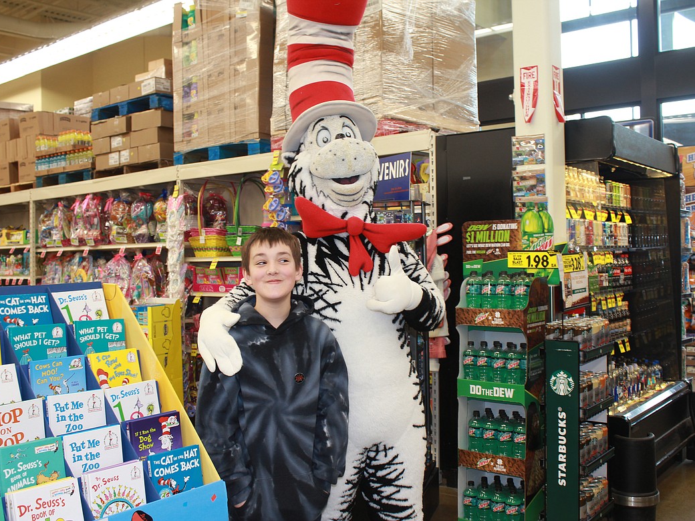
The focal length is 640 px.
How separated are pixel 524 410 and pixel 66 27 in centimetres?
1077

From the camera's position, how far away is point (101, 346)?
214cm

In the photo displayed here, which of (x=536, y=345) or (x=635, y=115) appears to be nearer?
(x=536, y=345)

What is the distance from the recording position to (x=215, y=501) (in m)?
1.62

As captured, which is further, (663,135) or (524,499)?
(663,135)

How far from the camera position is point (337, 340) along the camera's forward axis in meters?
2.43

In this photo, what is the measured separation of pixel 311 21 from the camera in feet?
8.65

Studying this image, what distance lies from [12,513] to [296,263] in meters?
1.08

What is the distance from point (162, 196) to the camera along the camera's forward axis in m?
5.38

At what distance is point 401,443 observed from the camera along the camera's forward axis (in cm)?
238

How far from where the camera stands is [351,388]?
7.81 ft

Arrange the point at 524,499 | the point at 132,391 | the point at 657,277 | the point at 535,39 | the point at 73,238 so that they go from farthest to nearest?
the point at 73,238 → the point at 657,277 → the point at 535,39 → the point at 524,499 → the point at 132,391

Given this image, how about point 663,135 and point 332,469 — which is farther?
point 663,135

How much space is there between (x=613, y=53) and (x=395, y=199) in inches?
361

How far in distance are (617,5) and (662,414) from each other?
9142 mm

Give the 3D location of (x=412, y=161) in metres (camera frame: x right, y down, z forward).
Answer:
(0.40, -0.61, 3.95)

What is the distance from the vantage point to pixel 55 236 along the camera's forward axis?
615 cm

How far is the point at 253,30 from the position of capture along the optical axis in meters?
4.52

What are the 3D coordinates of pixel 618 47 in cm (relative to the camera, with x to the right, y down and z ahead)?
(464, -365, 1101)

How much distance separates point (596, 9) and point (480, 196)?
928 cm

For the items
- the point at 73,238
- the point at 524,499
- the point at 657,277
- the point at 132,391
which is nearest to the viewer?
the point at 132,391

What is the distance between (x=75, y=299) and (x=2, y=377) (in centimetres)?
55

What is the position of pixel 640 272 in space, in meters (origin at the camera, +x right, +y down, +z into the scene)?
(2.27, 0.10, 4.98)
